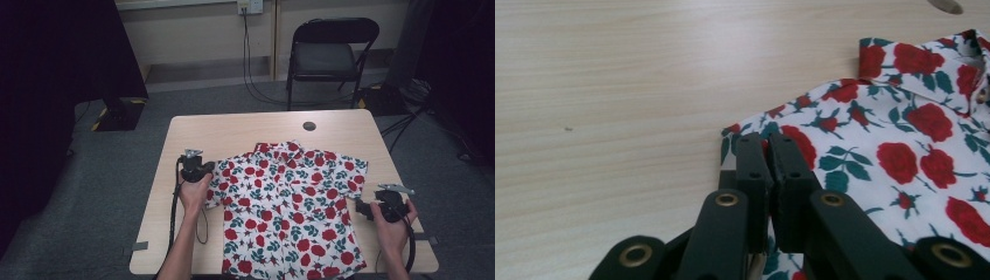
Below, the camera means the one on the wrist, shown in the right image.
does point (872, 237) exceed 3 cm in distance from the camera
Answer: Yes.
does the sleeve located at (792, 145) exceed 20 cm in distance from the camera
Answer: No.
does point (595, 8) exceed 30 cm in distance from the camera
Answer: No.
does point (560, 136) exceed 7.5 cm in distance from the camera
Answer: Yes.
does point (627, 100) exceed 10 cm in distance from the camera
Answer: Yes.
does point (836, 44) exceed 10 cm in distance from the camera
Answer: Yes.
